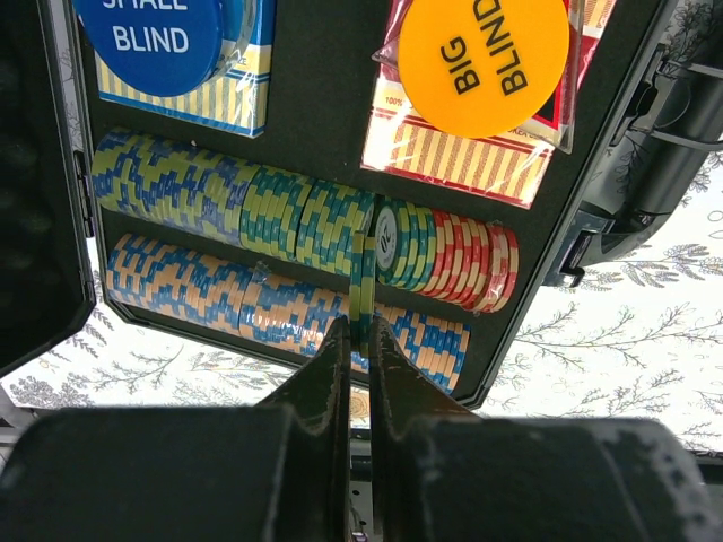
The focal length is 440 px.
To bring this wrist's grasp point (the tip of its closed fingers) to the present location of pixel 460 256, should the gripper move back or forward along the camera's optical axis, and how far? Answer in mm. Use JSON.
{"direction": "forward", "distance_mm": 23}

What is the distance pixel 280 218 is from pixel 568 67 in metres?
0.112

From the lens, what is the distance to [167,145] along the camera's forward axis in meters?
0.181

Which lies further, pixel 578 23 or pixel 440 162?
pixel 440 162

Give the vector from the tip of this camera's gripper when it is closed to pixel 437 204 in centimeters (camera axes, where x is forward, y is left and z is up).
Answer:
(2.8, -3.0, 4.6)

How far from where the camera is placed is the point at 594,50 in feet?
0.442

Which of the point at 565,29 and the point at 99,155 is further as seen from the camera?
the point at 99,155

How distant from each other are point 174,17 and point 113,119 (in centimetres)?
6.7

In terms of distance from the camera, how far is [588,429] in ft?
0.108

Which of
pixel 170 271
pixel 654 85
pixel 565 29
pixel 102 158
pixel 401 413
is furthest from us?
pixel 170 271

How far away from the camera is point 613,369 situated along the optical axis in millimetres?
264

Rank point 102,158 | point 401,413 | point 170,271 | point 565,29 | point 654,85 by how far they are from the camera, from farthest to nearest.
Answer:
1. point 170,271
2. point 102,158
3. point 654,85
4. point 565,29
5. point 401,413

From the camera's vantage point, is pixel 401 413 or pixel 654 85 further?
pixel 654 85

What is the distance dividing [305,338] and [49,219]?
0.134 m

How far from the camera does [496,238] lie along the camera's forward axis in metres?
0.174

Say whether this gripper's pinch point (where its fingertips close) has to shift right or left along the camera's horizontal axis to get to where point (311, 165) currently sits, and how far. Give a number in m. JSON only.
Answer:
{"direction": "left", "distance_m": 0.021}

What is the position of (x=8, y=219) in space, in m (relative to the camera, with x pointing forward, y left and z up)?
(0.192, 0.158, 0.023)

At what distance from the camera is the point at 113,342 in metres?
0.329

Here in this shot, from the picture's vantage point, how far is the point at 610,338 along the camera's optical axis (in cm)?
25.3

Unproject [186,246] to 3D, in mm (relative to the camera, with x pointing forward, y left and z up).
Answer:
(209, 86, 12)

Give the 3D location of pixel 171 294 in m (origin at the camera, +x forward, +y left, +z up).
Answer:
(0.205, 0.092, -0.010)

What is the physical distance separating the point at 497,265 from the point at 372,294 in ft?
0.220

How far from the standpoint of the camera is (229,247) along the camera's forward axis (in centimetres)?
20.2

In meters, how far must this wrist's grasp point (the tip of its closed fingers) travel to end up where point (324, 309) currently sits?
0.055

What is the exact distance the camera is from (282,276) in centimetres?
20.7

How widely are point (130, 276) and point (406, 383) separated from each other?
0.167 m

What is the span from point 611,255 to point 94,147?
9.27 inches
